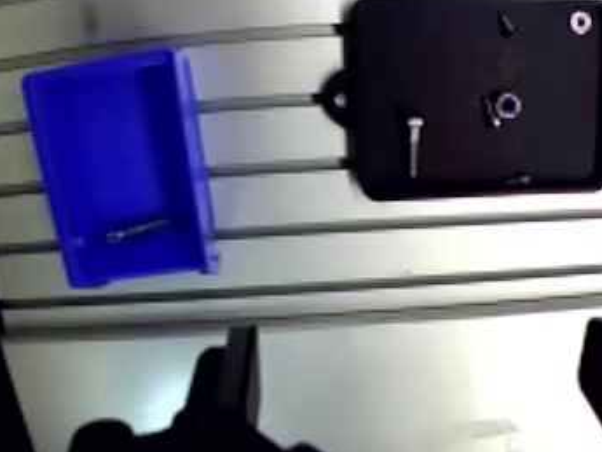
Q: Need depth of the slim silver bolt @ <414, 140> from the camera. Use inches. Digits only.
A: 18.9
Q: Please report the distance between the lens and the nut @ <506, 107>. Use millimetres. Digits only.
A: 478
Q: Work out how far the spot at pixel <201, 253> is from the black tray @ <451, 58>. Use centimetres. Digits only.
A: 22.6
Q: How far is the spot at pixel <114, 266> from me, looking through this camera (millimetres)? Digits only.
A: 488
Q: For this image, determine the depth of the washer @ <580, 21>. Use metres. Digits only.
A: 0.459
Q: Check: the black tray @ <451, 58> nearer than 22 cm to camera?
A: nope
